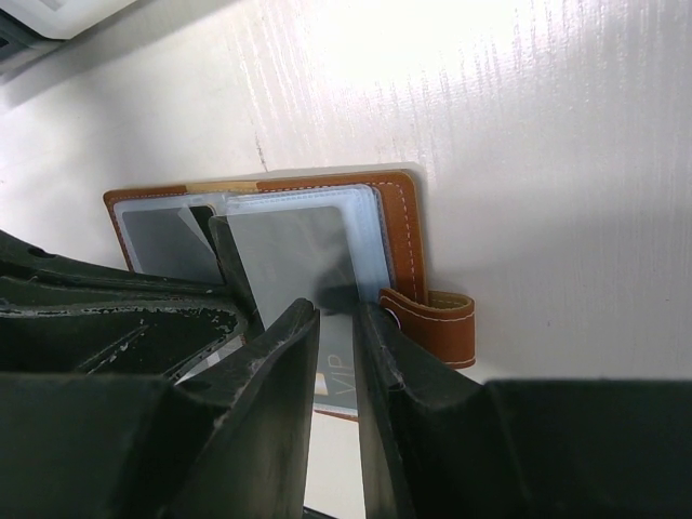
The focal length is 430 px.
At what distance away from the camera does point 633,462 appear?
0.097 ft

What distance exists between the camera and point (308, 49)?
127 mm

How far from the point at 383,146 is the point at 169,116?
0.306ft

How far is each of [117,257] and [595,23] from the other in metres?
0.230

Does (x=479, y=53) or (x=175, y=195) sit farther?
(x=175, y=195)

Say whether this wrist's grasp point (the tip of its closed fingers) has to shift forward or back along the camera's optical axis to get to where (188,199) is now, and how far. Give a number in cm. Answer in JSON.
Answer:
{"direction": "forward", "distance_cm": 2.1}

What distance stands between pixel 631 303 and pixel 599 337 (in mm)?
14

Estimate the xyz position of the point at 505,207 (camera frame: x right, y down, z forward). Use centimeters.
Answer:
(4.5, -1.4, 11.6)

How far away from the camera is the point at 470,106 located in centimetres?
11.1

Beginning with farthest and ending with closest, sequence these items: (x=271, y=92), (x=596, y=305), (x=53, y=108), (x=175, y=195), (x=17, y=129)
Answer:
(x=17, y=129) → (x=53, y=108) → (x=175, y=195) → (x=271, y=92) → (x=596, y=305)

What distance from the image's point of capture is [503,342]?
133 millimetres

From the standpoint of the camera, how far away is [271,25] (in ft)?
0.428

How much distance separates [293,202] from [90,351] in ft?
0.310

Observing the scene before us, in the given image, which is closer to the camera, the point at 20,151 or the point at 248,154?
the point at 248,154

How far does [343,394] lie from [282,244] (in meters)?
0.067

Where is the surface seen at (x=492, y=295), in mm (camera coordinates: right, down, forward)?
(45, 12, 129)

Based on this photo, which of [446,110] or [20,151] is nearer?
[446,110]

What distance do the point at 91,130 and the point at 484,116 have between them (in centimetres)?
17.9

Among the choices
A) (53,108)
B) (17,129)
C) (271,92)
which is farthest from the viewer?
(17,129)

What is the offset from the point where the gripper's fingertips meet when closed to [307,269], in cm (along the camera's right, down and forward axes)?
(-1.0, -1.4, 0.2)

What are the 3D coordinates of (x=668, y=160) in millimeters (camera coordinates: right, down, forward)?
(73, -22, 95)

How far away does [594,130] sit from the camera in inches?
3.91

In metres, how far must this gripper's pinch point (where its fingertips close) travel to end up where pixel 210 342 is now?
0.057

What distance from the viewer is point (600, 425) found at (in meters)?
0.031

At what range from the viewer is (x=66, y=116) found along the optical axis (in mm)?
202

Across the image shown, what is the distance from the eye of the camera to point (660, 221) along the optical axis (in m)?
0.100

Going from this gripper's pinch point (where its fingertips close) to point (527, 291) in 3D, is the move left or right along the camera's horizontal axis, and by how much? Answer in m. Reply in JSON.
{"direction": "right", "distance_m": 0.056}
